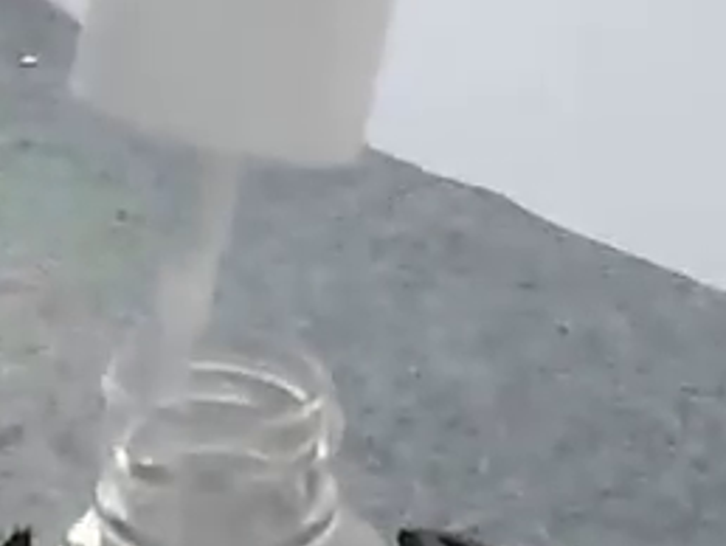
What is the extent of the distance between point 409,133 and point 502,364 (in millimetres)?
217

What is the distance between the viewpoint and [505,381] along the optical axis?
49.4cm

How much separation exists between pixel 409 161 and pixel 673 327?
0.192m

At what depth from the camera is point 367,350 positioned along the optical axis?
49.7cm

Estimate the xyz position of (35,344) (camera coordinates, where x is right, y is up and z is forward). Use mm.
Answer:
(-121, -27, 462)

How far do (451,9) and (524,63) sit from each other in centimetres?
4.9

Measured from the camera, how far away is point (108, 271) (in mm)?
513

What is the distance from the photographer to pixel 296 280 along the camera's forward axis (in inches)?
21.08

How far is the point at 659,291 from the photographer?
0.580m

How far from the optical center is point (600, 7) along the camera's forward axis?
0.599 meters

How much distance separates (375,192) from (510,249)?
73 mm

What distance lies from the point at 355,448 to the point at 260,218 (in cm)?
17.1

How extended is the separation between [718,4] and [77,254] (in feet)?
0.973

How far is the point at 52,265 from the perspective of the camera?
1.676ft

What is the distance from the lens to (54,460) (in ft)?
1.333

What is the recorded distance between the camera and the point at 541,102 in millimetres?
634

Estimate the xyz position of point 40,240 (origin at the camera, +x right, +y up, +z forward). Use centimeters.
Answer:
(-13.6, 1.4, 52.7)

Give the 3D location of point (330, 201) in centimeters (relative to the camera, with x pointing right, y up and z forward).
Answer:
(-1.6, 3.4, 60.5)
